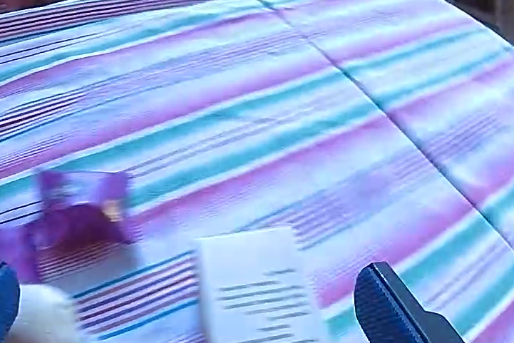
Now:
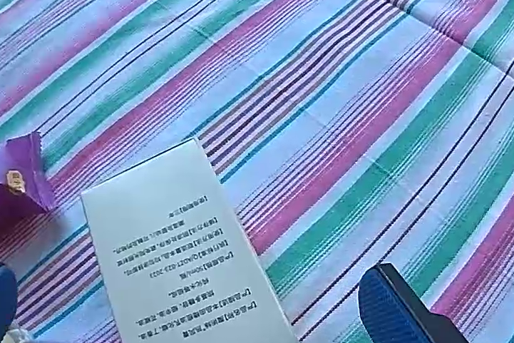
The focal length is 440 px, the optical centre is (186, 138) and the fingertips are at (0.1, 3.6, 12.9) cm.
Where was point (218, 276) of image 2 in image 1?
[297, 324]
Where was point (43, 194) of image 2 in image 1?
[125, 227]
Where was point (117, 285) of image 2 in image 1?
[217, 315]
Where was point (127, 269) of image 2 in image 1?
[226, 305]
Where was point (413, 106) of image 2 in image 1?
[431, 245]
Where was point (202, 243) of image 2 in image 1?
[287, 299]
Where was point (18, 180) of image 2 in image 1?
[114, 210]
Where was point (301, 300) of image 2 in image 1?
out of view
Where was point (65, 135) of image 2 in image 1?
[151, 185]
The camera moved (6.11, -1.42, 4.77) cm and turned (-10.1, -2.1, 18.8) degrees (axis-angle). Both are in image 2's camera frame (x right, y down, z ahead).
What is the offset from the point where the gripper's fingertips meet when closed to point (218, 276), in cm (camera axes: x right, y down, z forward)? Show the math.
Match in image 1: (297, 324)
Lens distortion: too large to triangulate
Estimated depth: about 13.1 cm
Right of the camera: about 1.0 cm
Down from the camera: about 4.3 cm
From the fingertips = (right, down, depth) - fingertips = (1.0, 4.3, 13.1) - (0.1, 3.6, 12.9) = (0.9, 0.7, 0.2) cm
Between the fingers? yes
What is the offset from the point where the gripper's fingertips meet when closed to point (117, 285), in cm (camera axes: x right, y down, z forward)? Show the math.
Match in image 1: (217, 315)
Lens distortion: large, but it mostly cancels out here
With the camera's turn undone = (217, 315) rotated by (10.1, 2.1, -18.8) degrees = (272, 211)
Disparity in x = 272 - 117 = 155 px
Pixels from centre = 272 - 186 = 86 px
Depth = (focal length * move right - pixels from centre * move ahead) / disparity = (440 * 6.11 - 86 * 4.77) / 155 = (2688.4 - 410.22) / 155 = 2278.18 / 155 = 14.7 cm
Right of the camera: about -2.4 cm
Down from the camera: about 5.2 cm
From the fingertips = (right, down, depth) - fingertips = (-2.4, 5.2, 14.7) - (0.1, 3.6, 12.9) = (-2.5, 1.6, 1.8) cm
Between the fingers? no
